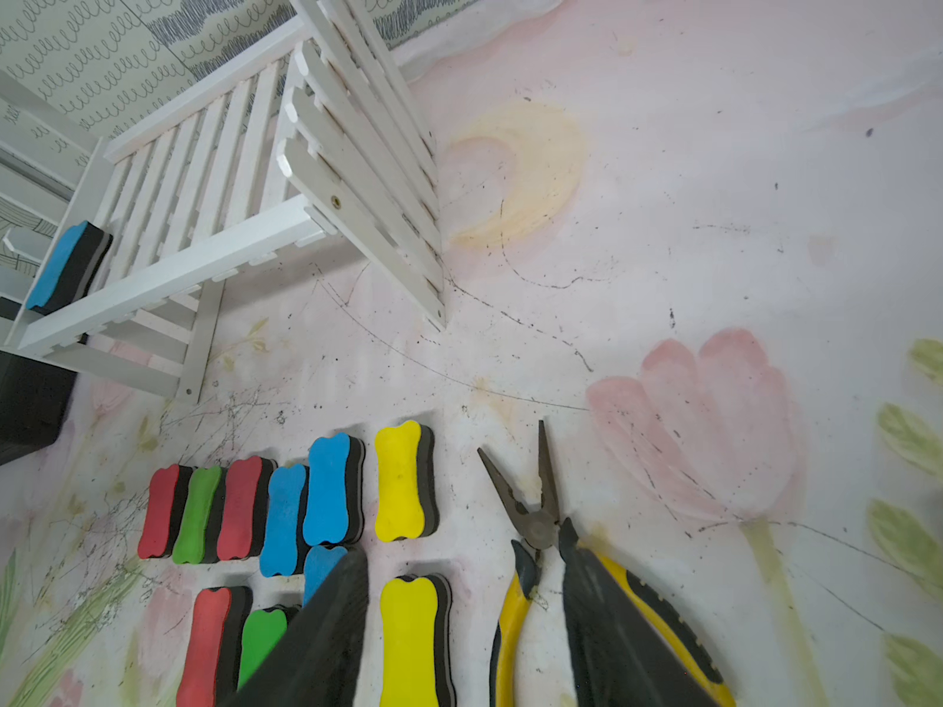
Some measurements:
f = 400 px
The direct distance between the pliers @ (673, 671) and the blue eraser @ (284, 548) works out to 28.9 centimeters.
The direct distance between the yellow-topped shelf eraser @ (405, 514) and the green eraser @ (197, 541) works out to 19.4 centimeters.
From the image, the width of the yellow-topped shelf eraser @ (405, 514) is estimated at 3.7 centimeters.
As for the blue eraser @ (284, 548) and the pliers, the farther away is the blue eraser.
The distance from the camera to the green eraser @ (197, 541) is 31.9 centimeters.
